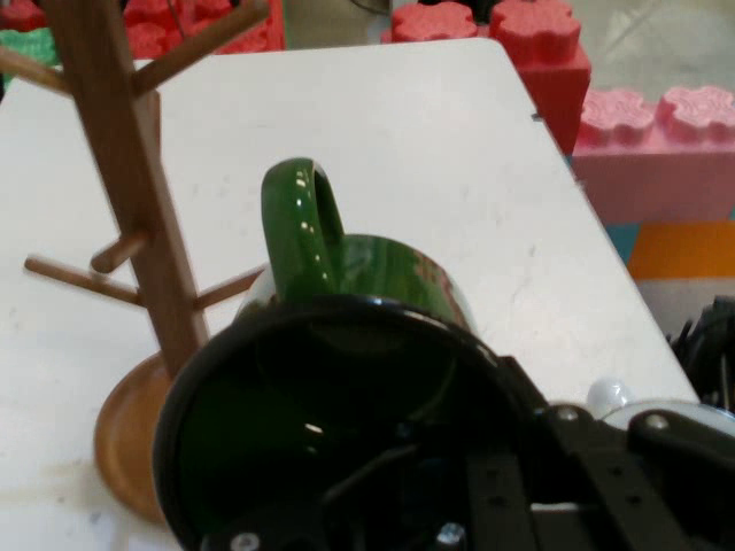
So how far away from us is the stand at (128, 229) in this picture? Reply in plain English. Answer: About 12.4 inches from the camera.
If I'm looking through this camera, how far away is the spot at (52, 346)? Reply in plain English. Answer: Roughly 21.5 inches from the viewpoint.
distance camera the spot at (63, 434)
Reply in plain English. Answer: The camera is 19.2 inches from the spot at (63, 434).
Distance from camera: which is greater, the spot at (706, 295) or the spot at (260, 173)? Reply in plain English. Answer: The spot at (706, 295).
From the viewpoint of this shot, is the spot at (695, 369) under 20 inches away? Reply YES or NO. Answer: NO
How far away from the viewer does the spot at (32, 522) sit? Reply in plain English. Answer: About 17.4 inches.
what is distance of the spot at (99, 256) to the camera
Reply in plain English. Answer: Its depth is about 10.4 inches.
